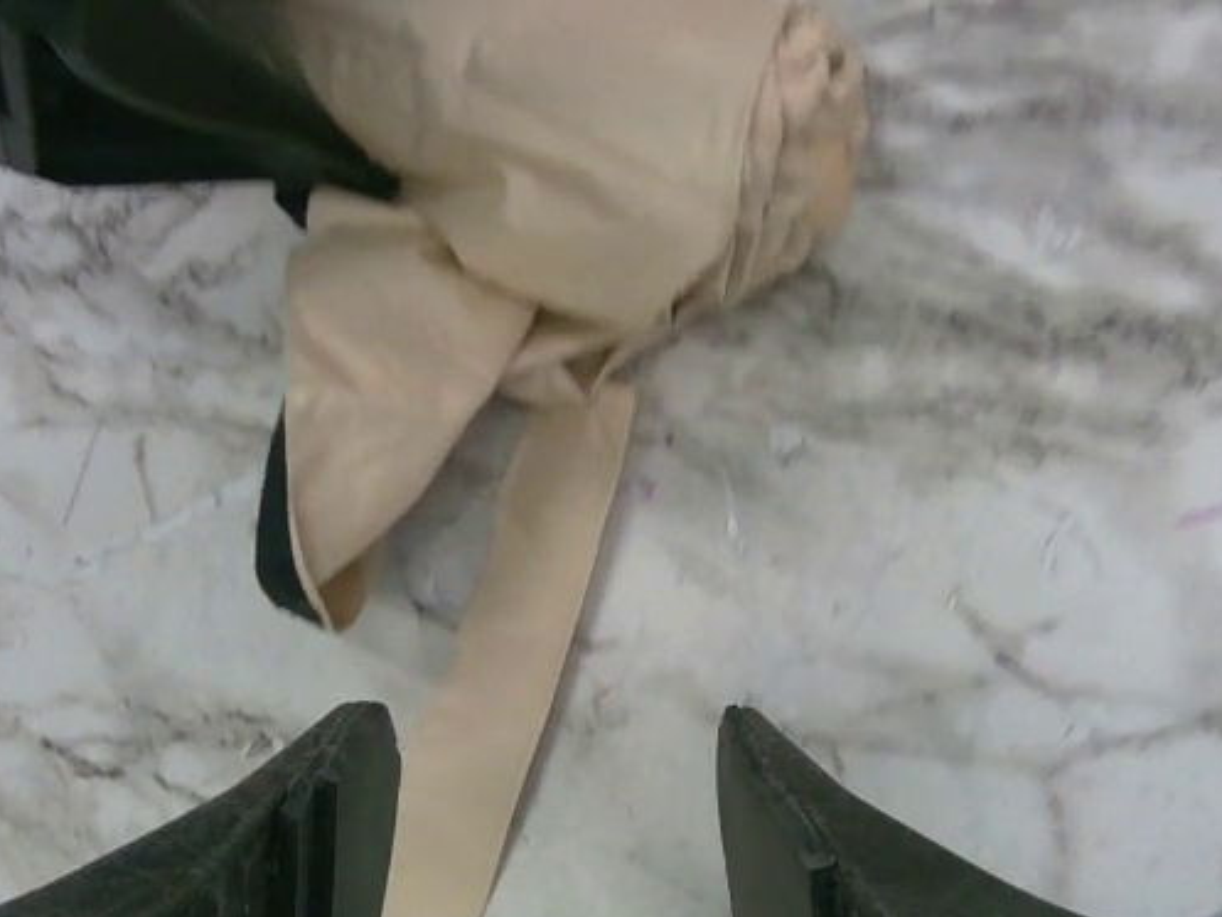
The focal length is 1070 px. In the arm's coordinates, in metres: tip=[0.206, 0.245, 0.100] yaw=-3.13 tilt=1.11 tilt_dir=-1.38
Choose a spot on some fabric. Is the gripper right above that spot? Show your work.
Fabric: pixel (618, 141)
Spot straight below the gripper: (711, 758)
Offset right in the picture ≈ 0.003 m
Offset up in the picture ≈ 0.106 m
Picture right, in the arm's axes = (cos(yaw), sin(yaw)) = (cos(-3.13), sin(-3.13)) = (-1.000, -0.012)
Picture up, in the arm's axes = (-sin(yaw), cos(yaw)) = (0.012, -1.000)
Move = offset right × picture right + offset up × picture up = 0.003 × (-1.000, -0.012) + 0.106 × (0.012, -1.000) = (-0.002, -0.106) m
New position = tip + move = (0.206, 0.245) + (-0.002, -0.106) = (0.204, 0.139) m
Length of the move = √((-0.002)² + (-0.106)²) = 0.106 m
Lined up (within 0.02 m)? 0.106 ≥ 0.02, so no
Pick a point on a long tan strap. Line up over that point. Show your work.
Long tan strap: pixel (473, 743)
Spot straight below the gripper: (711, 758)
Offset right in the picture ≈ -0.055 m
Offset up in the picture ≈ 0.005 m
Picture right, in the arm's axes = (cos(yaw), sin(yaw)) = (cos(-3.13), sin(-3.13)) = (-1.000, -0.012)
Picture up, in the arm's axes = (-sin(yaw), cos(yaw)) = (0.012, -1.000)
Move = offset right × picture right + offset up × picture up = -0.055 × (-1.000, -0.012) + 0.005 × (0.012, -1.000) = (0.055, -0.004) m
New position = tip + move = (0.206, 0.245) + (0.055, -0.004) = (0.261, 0.241) m
Length of the move = √(0.055² + (-0.004)²) = 0.055 m
Lined up already (within 0.02 m)? 0.055 ≥ 0.02, so no
